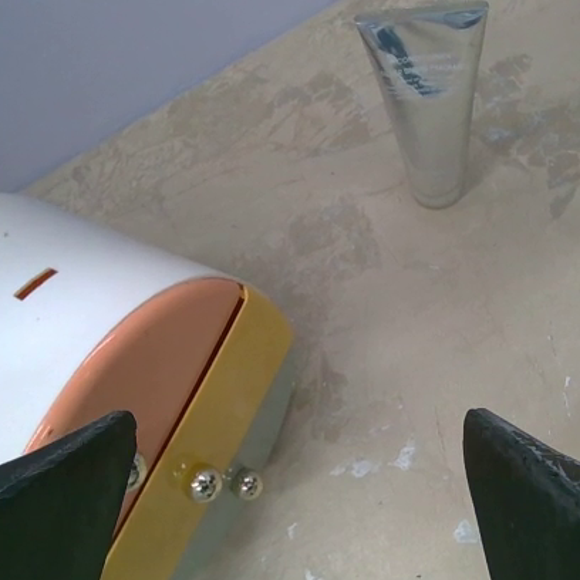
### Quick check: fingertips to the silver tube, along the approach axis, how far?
It's 27.1 centimetres.

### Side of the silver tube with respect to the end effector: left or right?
I'm going with right.

